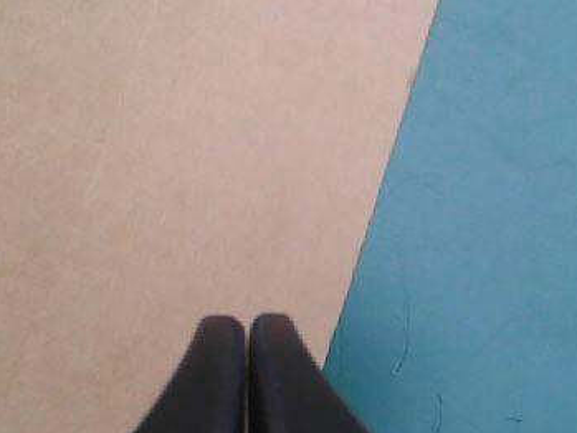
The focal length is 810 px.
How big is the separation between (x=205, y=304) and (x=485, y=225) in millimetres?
103

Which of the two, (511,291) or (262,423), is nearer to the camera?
(262,423)

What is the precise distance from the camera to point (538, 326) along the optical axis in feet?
0.961

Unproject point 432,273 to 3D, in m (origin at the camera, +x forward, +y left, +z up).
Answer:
(0.295, -0.050, -0.020)

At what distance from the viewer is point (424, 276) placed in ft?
0.966

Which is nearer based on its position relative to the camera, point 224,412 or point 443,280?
point 224,412

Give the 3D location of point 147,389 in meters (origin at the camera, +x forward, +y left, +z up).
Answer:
(0.271, 0.046, -0.057)

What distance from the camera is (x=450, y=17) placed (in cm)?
30.3

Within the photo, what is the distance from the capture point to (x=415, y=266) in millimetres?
295

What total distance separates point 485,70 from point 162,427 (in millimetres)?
241

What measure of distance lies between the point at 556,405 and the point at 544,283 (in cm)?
4.1

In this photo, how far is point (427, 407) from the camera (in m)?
0.291

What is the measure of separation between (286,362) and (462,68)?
8.66 inches

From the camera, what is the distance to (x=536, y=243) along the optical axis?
0.970 ft

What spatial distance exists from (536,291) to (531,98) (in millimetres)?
69

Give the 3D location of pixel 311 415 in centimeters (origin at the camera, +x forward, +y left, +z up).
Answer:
(9.1, -0.2, -2.2)

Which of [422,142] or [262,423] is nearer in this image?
[262,423]

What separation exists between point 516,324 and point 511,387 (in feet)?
0.069

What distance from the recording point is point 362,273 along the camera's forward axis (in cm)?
29.5

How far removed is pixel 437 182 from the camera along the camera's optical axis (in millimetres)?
297

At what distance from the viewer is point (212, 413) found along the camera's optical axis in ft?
0.298
